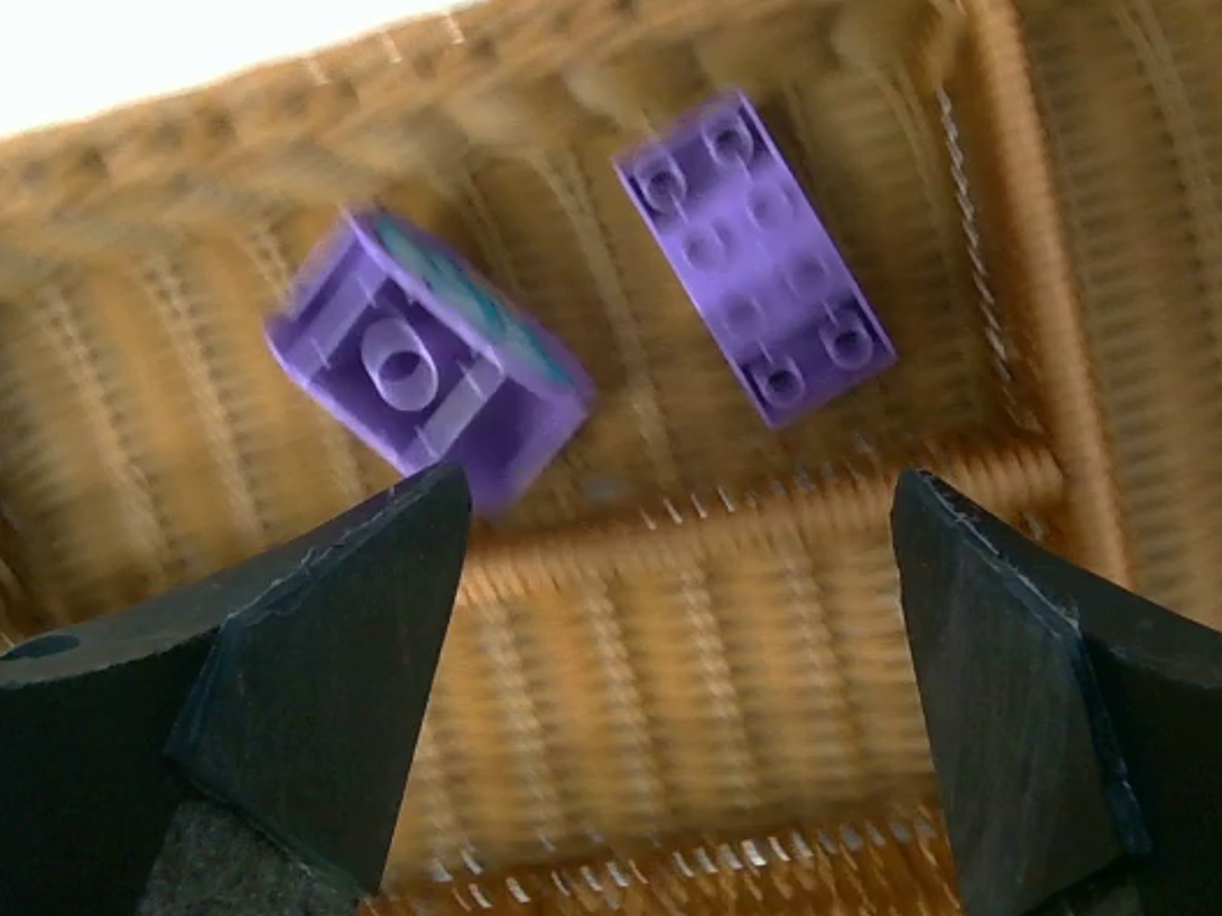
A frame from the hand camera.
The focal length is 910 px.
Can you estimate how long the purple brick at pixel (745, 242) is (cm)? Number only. 6.5
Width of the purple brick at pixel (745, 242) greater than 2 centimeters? yes
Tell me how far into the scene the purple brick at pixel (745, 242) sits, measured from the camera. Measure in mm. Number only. 190
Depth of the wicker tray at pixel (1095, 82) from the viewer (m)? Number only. 0.199
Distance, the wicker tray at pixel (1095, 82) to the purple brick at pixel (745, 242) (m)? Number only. 0.086
